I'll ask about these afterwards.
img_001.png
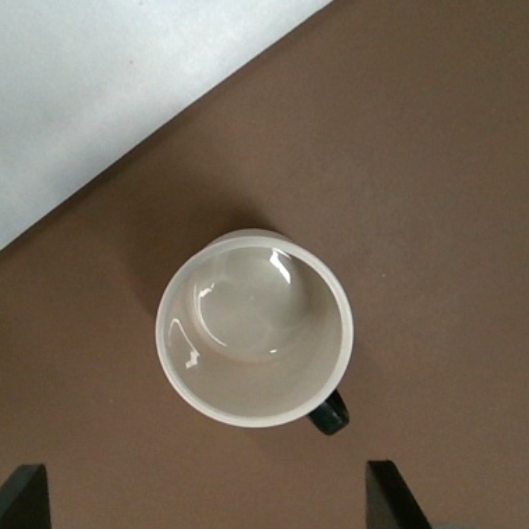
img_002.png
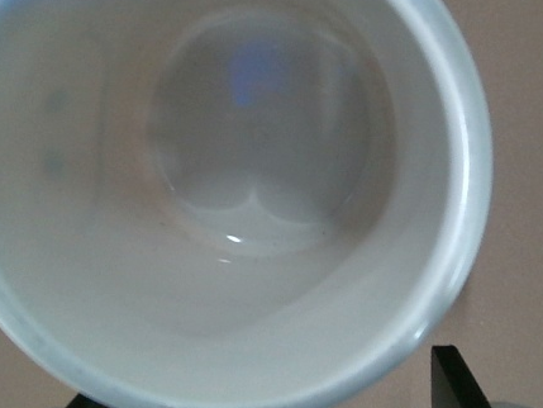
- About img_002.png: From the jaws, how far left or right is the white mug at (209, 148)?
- Measured left/right from the fingertips, the white mug at (209, 148) sits 2.7 cm to the left.
